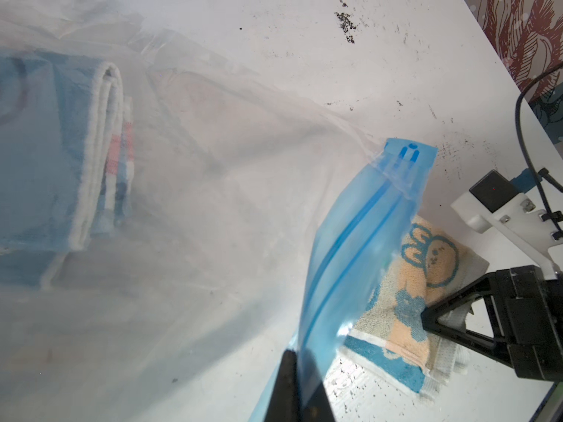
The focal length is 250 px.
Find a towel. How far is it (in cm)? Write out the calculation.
Position in the image: (391, 346)
Opposite edges: (390, 382), (466, 247)
Size in the image = sqrt((466 - 390)^2 + (382 - 247)^2) = 155 px
True size: about 14.8 cm
Distance from the camera = focal length * true size / size in the image = 250 * 14.8 / 155 = 23.9 cm
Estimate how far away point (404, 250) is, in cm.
25.9
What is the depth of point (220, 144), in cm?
24.1
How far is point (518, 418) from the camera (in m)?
0.267
